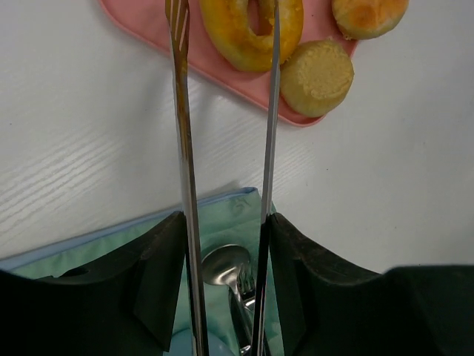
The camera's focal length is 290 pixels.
Q: Report the depth value at the small round bread bun located at [318, 72].
A) 15 cm
B) 9 cm
C) 24 cm
D) 6 cm
A: C
Q: How wide does the hand have to open to take the small round bread bun located at [318, 72]?
A) 10 cm
B) 6 cm
C) 3 cm
D) 19 cm
A: B
Q: How far away does the glazed donut located at [247, 50] sit from the point where this was shot?
A) 22 cm
B) 39 cm
A: A
